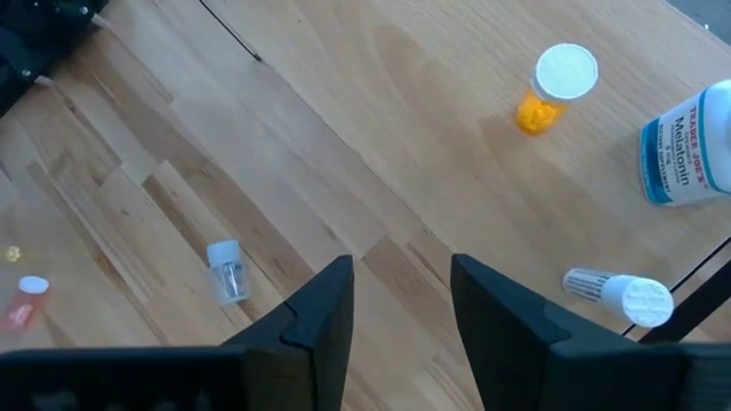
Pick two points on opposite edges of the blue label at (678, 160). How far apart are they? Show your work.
Real size ≈ 4.7 cm
Endpoints: (669, 110), (687, 202)
Size in the image = √((687 − 669)² + (202 − 110)²) = 94 px
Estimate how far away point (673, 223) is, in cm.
20.6
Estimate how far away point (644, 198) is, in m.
0.21
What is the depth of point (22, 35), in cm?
44.5
